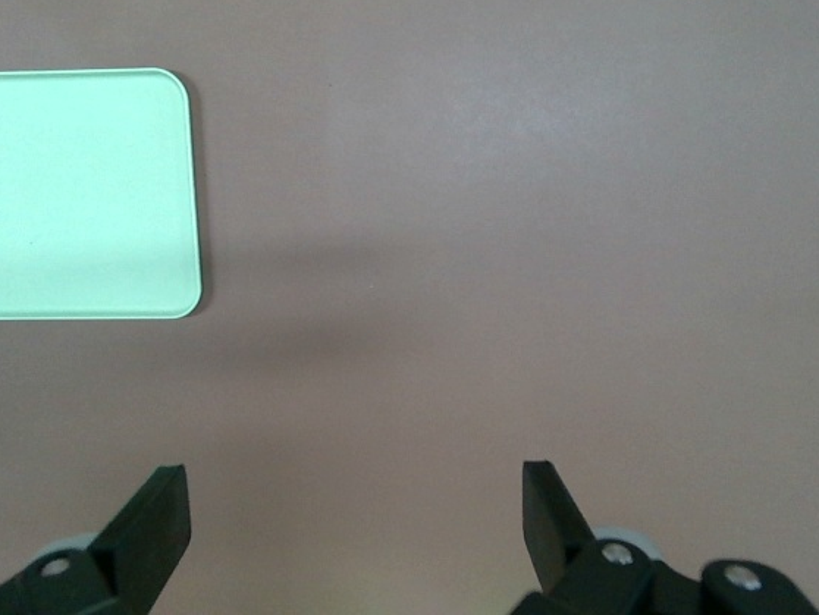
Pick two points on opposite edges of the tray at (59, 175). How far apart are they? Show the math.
Real span ~ 26.6 cm
Edges: (59, 73), (61, 318)
Span in pixels = sqrt((61 - 59)**2 + (318 - 73)**2) = 245 px
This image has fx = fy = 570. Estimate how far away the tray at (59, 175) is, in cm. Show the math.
Depth = focal length * real span / span in pixels = 570 * 26.6 / 245 = 61.9 cm
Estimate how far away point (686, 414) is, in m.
0.629
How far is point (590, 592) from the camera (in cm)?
9.3
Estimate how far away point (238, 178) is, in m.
0.605
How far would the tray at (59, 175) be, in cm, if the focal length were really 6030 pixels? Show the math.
Depth = focal length * real span / span in pixels = 6030 * 26.6 / 245 = 654.7 cm
